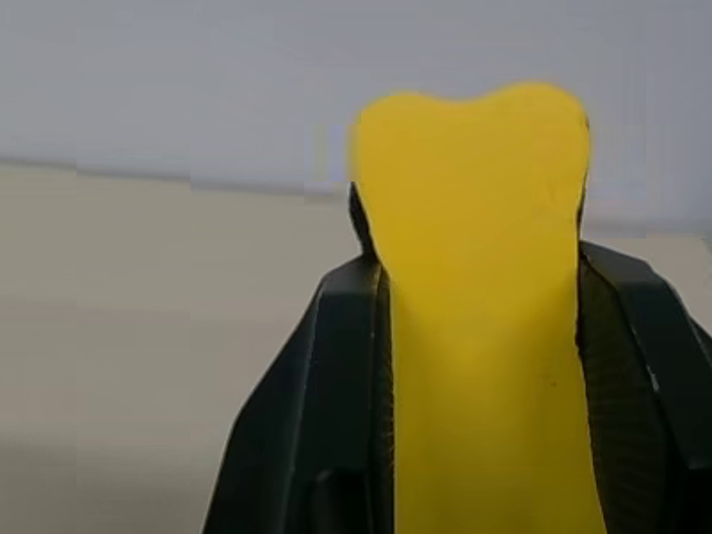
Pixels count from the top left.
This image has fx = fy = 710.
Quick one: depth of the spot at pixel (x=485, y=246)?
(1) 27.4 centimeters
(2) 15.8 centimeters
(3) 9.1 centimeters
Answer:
(3) 9.1 centimeters
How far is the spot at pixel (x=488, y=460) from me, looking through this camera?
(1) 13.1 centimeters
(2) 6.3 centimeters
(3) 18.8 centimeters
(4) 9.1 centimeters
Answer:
(4) 9.1 centimeters
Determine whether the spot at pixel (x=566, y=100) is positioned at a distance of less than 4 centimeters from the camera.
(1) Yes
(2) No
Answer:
(2) No
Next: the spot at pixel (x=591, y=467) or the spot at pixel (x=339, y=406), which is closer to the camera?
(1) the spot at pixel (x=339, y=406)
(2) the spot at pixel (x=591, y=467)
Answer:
(1) the spot at pixel (x=339, y=406)
